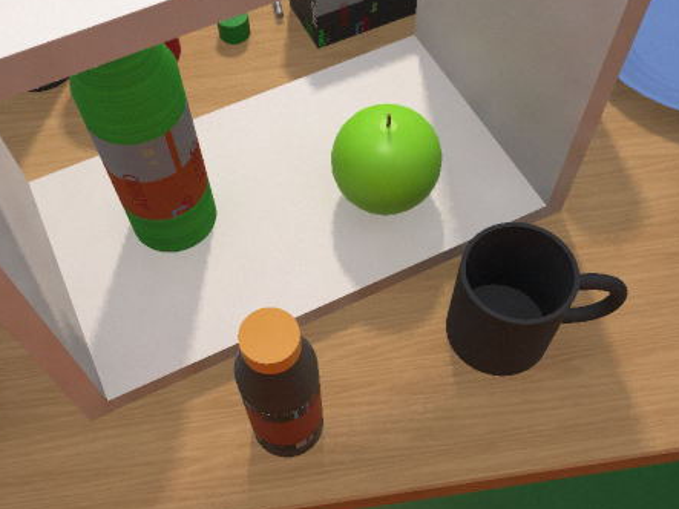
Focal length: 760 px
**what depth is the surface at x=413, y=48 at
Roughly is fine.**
Around 24 inches.

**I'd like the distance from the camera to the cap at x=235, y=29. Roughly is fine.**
25 inches.

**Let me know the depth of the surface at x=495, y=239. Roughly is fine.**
Roughly 18 inches from the viewpoint.

